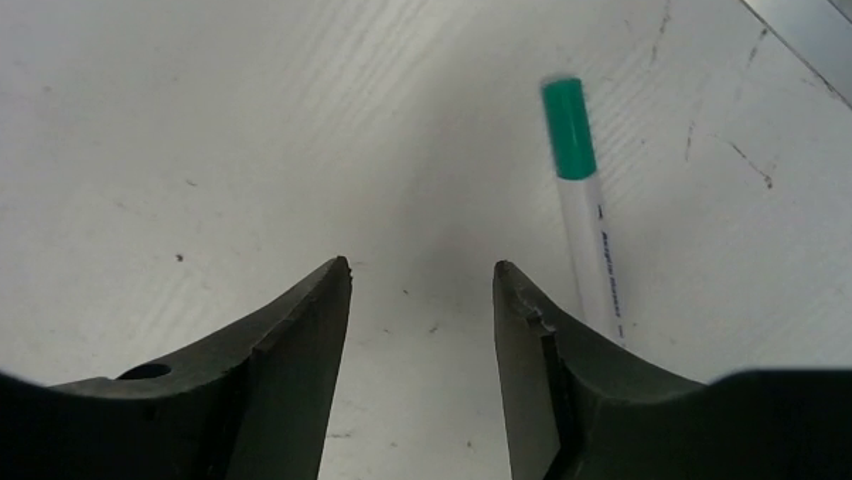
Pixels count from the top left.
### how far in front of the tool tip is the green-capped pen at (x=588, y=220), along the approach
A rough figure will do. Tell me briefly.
4 centimeters along the approach axis.

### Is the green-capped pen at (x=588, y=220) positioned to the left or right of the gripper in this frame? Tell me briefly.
Looks like right.

